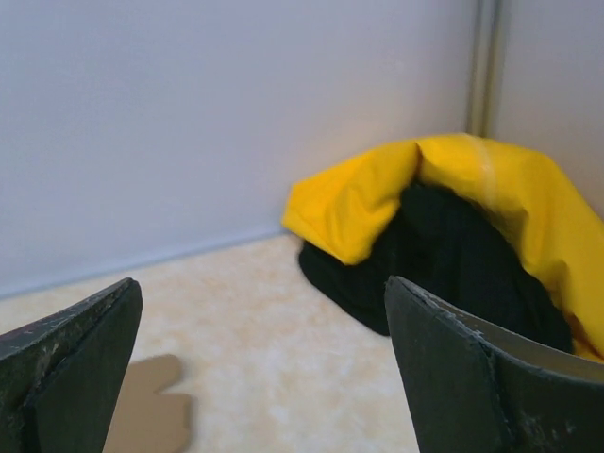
| distance to the point at (217, 114) minus distance to the point at (479, 225) (metres) | 0.102 |
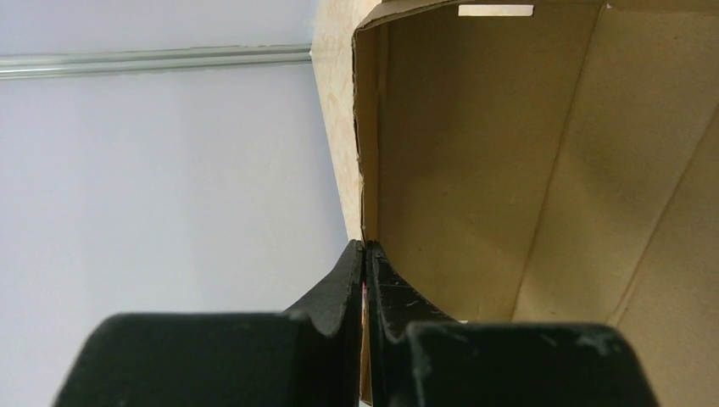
| distance to the point at (21, 136) minus distance to the point at (641, 171) (metres) | 0.504 |
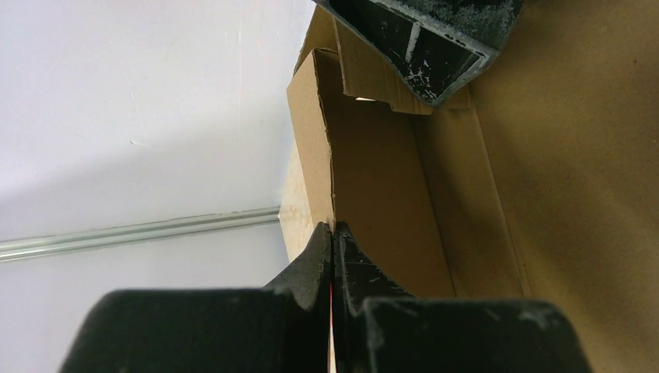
| distance to the point at (510, 78) minus distance to the point at (50, 352) (metres) | 0.135 |
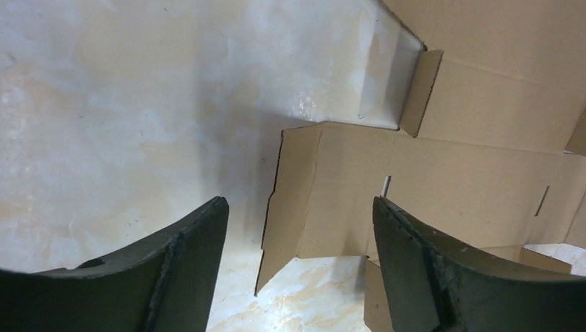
| distance to the point at (274, 116) minus distance to the point at (471, 313) (metres) | 0.106 |
